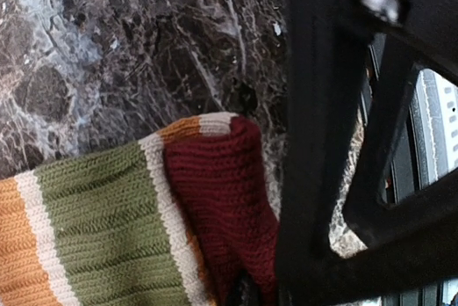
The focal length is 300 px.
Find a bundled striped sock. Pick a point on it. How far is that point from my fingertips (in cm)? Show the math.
Where the fingertips would meet: at (268, 279), depth ≈ 9.2 cm
Bundled striped sock: at (217, 171), depth ≈ 8.1 cm
Forward = object depth - fingertip depth = 8.1 - 9.2 = -1.1 cm
Right of the fingertips ≈ -1.4 cm
Down from the fingertips ≈ -4.0 cm
Total distance = sqrt(forward^2 + right^2 + down^2) = sqrt((-1.1)^2 + (-1.4)^2 + (-4.0)^2) = 4.4 cm
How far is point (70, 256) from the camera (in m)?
0.064
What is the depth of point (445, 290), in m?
0.181
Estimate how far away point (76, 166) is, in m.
0.070
